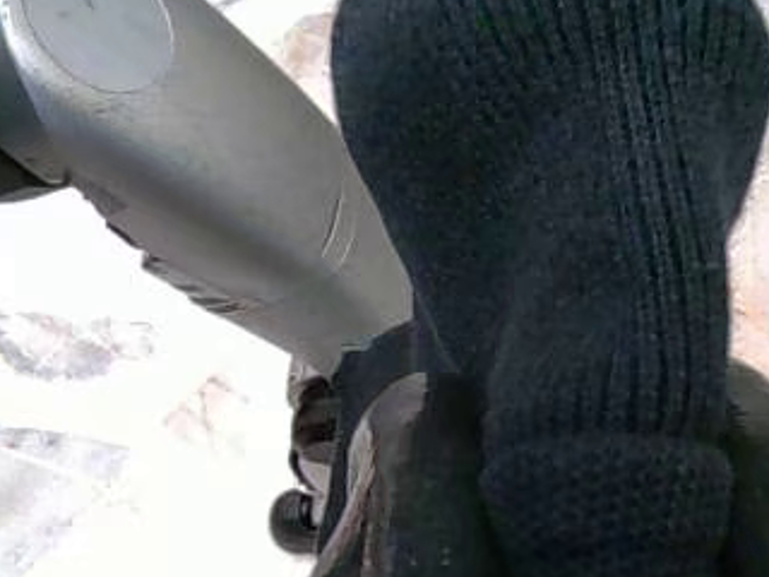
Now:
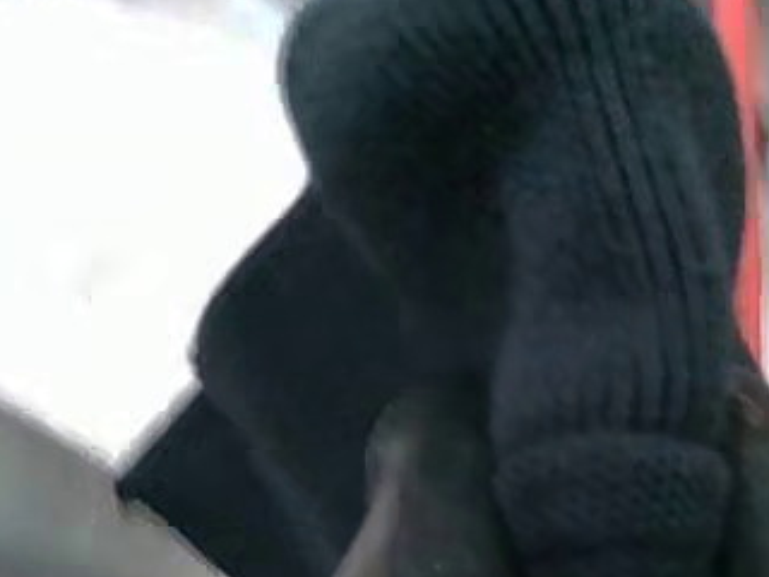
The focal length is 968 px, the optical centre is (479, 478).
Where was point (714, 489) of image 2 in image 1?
on the gripper
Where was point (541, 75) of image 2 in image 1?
on the gripper
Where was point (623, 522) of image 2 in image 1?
on the gripper
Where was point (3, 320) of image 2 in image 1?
hidden
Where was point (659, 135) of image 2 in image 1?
on the gripper
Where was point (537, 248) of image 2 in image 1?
on the gripper
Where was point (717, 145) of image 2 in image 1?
on the gripper
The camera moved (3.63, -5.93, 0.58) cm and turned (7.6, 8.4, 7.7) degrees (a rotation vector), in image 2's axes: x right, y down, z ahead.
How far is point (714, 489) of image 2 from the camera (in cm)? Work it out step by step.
Same point in image 1: it moves with the camera, so can't triangulate
Depth by eye ≈ 6.5 cm
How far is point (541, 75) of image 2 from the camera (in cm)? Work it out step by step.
Same point in image 1: it moves with the camera, so can't triangulate
Depth by eye ≈ 6.6 cm
